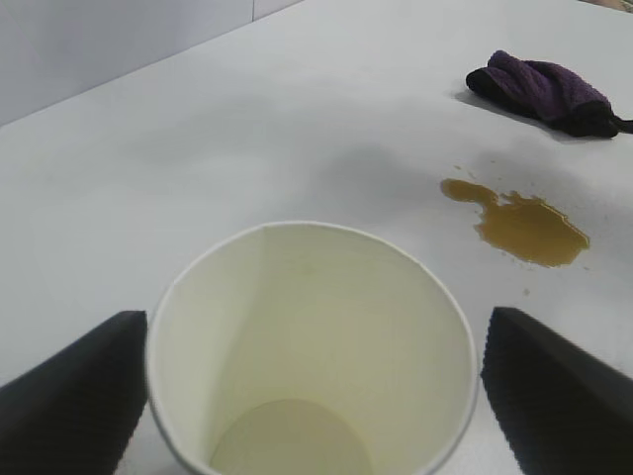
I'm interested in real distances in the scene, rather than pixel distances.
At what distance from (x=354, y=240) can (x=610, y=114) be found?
1.027ft

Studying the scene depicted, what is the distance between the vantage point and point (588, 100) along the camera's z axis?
0.361 metres

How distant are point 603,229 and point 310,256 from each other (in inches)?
8.84

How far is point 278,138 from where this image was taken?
0.338 meters

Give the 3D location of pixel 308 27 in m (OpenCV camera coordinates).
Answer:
(-0.014, -0.193, 0.503)

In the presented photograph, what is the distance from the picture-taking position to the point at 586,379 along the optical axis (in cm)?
8.7

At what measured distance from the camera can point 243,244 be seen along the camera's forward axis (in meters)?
0.138

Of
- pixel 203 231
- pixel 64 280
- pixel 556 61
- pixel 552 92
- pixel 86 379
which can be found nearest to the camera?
pixel 86 379

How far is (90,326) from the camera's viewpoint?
0.208 m

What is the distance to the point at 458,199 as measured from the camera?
12.02 inches

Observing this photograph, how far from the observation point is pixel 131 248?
0.803ft

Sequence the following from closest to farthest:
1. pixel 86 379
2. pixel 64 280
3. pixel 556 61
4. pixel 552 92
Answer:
pixel 86 379 → pixel 64 280 → pixel 552 92 → pixel 556 61

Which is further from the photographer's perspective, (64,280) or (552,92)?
(552,92)

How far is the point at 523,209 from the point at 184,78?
10.26 inches

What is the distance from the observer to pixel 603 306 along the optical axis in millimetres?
249

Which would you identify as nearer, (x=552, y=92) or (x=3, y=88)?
(x=3, y=88)

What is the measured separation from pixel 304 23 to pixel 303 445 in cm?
43.5

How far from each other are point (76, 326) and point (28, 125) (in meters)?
0.170

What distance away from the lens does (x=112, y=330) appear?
0.105 meters

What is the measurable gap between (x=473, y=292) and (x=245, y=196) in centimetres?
13.2

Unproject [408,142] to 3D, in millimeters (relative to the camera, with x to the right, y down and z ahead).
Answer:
(60, -56, 351)

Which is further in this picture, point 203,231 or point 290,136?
point 290,136

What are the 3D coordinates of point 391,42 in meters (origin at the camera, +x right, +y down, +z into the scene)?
(0.067, -0.175, 0.496)
